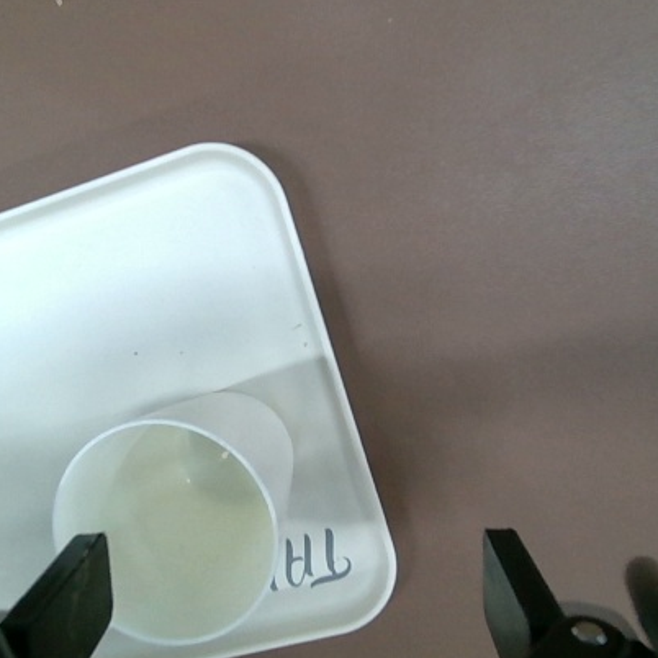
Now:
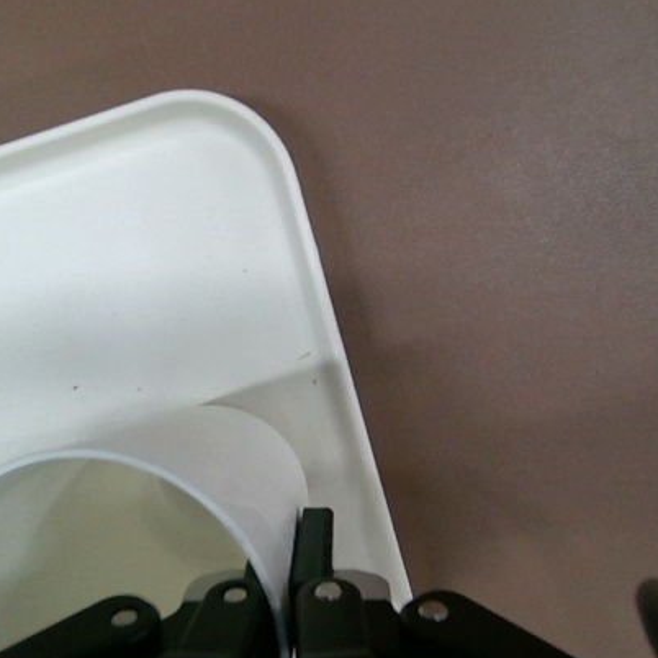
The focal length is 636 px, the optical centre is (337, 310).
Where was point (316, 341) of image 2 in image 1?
[307, 320]
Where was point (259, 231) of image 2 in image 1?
[262, 242]
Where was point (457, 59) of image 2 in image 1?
[401, 111]
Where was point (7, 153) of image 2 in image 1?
[78, 192]
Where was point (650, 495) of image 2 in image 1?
[554, 424]
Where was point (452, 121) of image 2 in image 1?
[399, 157]
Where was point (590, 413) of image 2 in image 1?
[508, 366]
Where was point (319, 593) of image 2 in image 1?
on the gripper
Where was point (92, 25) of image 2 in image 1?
[134, 95]
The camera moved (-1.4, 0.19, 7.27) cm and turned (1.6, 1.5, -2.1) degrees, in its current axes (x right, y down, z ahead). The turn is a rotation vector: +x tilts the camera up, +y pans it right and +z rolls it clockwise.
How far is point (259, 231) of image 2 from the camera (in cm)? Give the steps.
Match in image 1: (262, 242)
Lens distortion: small
Without the rotation = (262, 242) rotated by (-1.6, -1.5, 2.1) degrees = (248, 257)
Parallax in y = 257 − 231 = 26 px
Pixels from centre = 257 − 310 = -53 px
Depth = (focal length × move down − pixels from centre × move ahead) ÷ parallax = (636 × 0.19 − (-53) × 7.27) ÷ 26 = (120.84 − (-385.31)) ÷ 26 = 506.15 ÷ 26 = 19.5 cm
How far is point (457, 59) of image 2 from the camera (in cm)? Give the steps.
Match in image 1: (401, 111)
Lens distortion: small
Without the rotation = (401, 111) rotated by (-1.6, -1.5, 2.1) degrees = (391, 133)
Parallax in y = 133 − 59 = 74 px
Pixels from centre = 133 − 310 = -177 px
Depth = (focal length × move down − pixels from centre × move ahead) ÷ parallax = (636 × 0.19 − (-177) × 7.27) ÷ 74 = (120.84 − (-1286.79)) ÷ 74 = 1407.63 ÷ 74 = 19.0 cm
